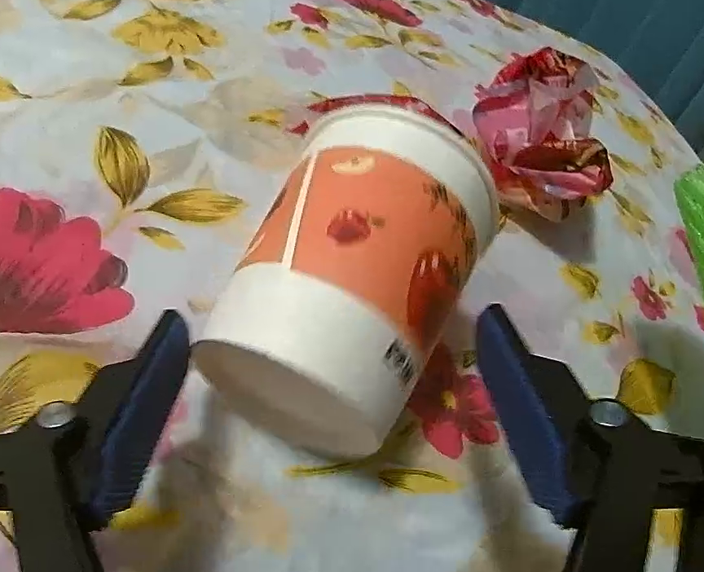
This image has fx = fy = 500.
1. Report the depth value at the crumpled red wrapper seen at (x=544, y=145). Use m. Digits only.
0.214
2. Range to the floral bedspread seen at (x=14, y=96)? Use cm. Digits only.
17.3
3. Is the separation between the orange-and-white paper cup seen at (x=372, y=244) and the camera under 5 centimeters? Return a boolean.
False
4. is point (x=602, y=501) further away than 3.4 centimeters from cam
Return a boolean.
True
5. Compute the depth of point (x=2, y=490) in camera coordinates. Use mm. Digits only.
62
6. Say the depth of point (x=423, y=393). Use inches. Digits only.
6.5
